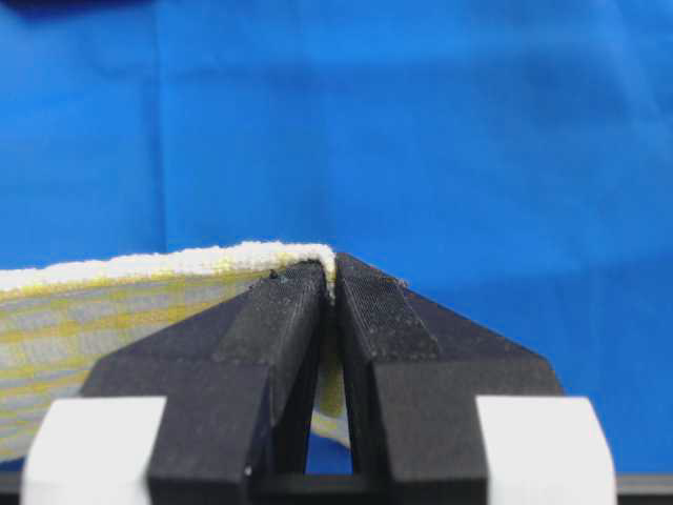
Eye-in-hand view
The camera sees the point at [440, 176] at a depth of 32.7 centimetres.
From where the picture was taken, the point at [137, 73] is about 35.6 centimetres away.
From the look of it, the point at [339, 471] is 25.2 centimetres from the camera.
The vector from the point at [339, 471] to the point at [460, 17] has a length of 26.2 centimetres.
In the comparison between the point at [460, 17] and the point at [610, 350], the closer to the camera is the point at [610, 350].
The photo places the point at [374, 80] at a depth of 35.8 centimetres.
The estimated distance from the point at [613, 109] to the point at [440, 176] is 10.5 centimetres.
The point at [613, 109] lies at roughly 35.0 centimetres from the camera.
